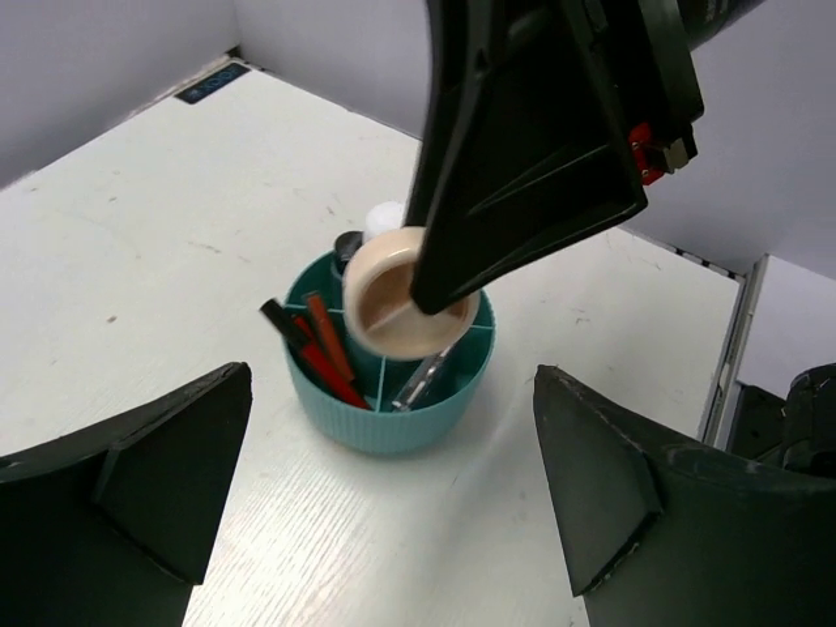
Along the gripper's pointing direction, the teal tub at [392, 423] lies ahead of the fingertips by 72 millimetres.
